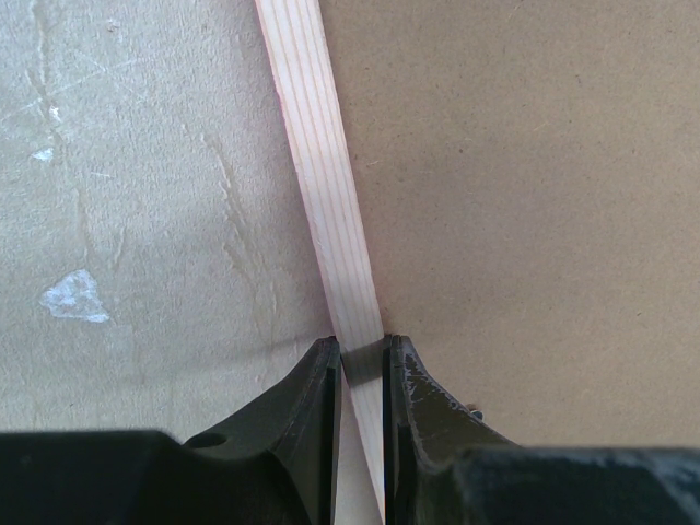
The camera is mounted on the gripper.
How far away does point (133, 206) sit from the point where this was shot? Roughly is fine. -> I'd say 14 centimeters.
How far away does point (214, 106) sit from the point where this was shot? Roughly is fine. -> I'd say 13 centimeters.
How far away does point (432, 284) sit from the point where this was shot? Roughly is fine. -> I'd say 15 centimeters.
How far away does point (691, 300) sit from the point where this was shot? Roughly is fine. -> I'd say 18 centimeters.
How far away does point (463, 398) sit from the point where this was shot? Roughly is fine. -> I'd say 17 centimeters.
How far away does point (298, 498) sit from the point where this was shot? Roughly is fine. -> I'd say 7 centimeters.
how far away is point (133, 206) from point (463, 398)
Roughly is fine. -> Around 13 centimeters.
